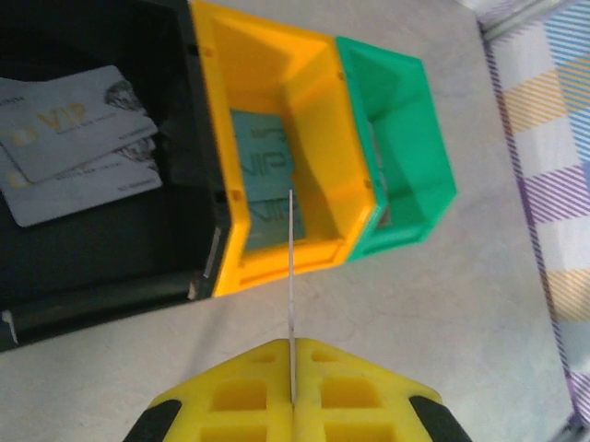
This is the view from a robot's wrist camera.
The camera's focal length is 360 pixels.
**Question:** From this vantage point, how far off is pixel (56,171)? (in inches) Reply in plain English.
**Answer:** Somewhere near 8.4 inches.

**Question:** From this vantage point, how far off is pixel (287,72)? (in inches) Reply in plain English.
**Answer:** Somewhere near 11.9 inches.

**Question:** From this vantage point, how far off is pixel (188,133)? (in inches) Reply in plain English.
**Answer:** Somewhere near 8.3 inches.

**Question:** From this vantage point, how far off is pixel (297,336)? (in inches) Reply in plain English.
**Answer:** Somewhere near 12.0 inches.

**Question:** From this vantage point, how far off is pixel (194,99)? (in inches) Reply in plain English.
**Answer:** Somewhere near 8.0 inches.

